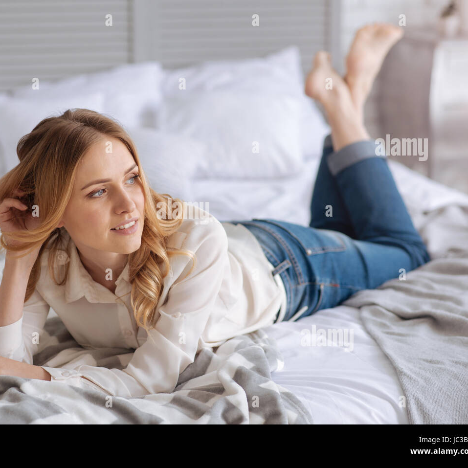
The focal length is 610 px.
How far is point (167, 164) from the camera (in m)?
1.97
